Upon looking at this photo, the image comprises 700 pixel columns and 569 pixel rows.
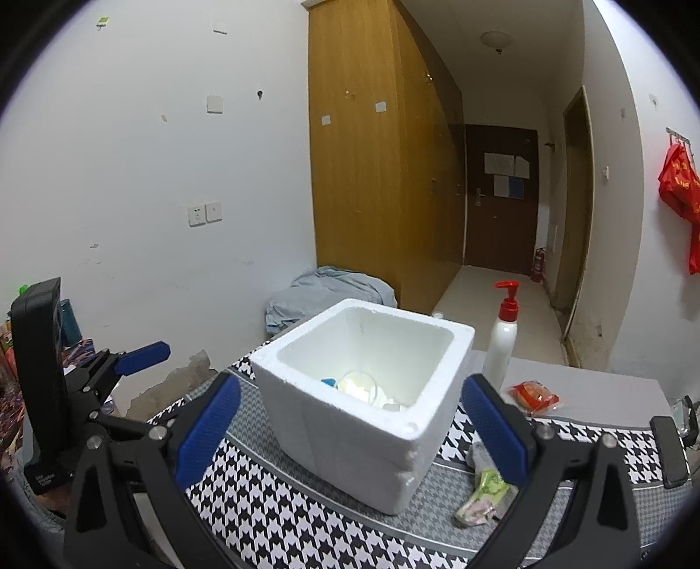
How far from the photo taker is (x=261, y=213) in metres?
1.289

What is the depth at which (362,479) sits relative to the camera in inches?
8.35

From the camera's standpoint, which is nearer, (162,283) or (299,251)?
(162,283)

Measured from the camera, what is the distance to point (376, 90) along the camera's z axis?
113.0cm

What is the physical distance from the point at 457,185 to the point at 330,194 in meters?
1.863

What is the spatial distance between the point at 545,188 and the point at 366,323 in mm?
3722

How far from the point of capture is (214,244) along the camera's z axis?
1.096 m

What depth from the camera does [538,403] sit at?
316 millimetres

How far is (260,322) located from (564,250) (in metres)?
2.724

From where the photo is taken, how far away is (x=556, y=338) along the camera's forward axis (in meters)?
1.735

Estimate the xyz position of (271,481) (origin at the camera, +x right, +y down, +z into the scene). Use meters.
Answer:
(-0.098, 0.227, 0.265)

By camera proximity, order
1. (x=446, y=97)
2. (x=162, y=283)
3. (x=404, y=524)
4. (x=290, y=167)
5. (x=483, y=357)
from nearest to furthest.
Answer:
(x=404, y=524) < (x=483, y=357) < (x=162, y=283) < (x=290, y=167) < (x=446, y=97)

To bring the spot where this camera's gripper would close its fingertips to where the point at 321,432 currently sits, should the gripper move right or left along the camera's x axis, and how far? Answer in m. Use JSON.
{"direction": "left", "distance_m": 0.027}

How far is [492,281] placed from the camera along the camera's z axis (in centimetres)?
302.3

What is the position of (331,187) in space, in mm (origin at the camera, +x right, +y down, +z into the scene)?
(-112, -660, 1504)

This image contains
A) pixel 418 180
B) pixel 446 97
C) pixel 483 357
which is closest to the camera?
pixel 483 357

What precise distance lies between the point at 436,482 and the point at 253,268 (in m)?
1.282

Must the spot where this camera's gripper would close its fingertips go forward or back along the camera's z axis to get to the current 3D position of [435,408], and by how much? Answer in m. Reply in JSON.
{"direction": "forward", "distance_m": 0.049}

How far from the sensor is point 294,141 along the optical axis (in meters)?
1.357

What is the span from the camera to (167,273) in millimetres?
917

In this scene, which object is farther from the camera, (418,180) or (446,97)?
(446,97)

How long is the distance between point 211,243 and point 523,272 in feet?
12.223

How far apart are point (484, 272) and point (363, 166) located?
267.5 cm

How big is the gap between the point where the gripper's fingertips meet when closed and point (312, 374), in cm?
19.9

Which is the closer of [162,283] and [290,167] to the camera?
[162,283]

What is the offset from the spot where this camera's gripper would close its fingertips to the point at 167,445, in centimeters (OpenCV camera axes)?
(-5.6, 0.8, -7.1)

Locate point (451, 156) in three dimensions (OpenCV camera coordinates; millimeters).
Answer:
(1030, -1436, 2325)
